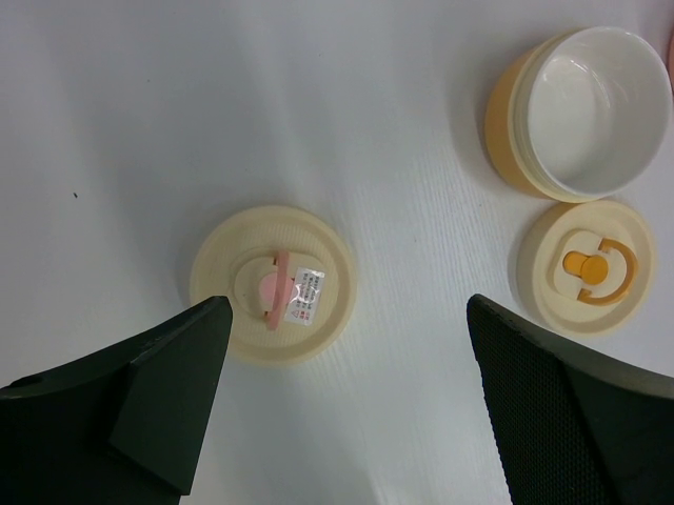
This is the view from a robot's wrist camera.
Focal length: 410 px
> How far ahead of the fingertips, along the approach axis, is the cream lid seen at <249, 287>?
Roughly 80 mm ahead of the tips.
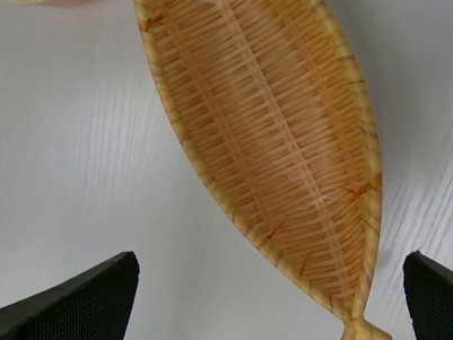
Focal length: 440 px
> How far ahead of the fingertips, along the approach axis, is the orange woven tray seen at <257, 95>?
Roughly 131 mm ahead of the tips.
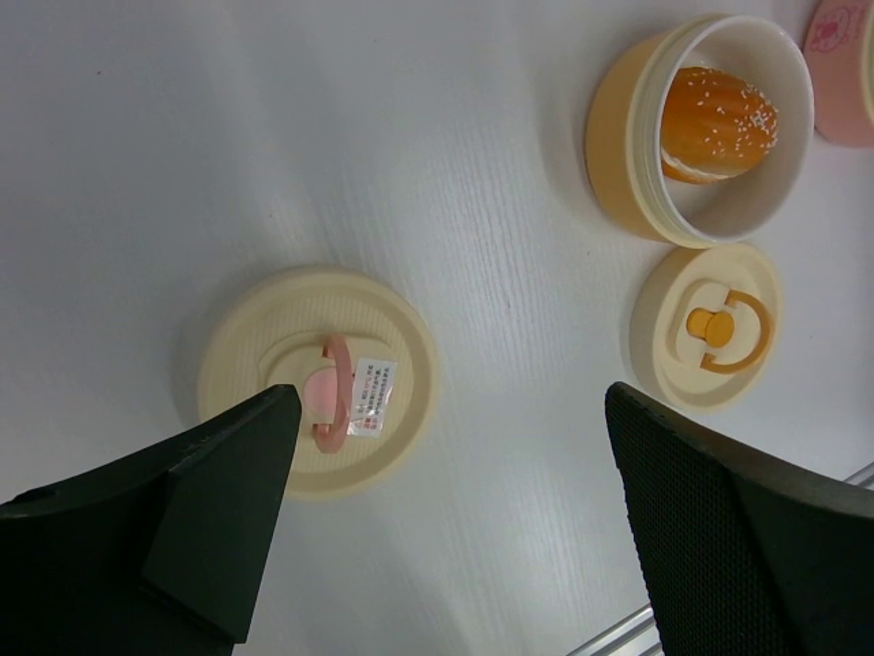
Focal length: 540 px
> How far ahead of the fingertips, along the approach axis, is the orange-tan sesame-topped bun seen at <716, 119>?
Roughly 162 mm ahead of the tips.
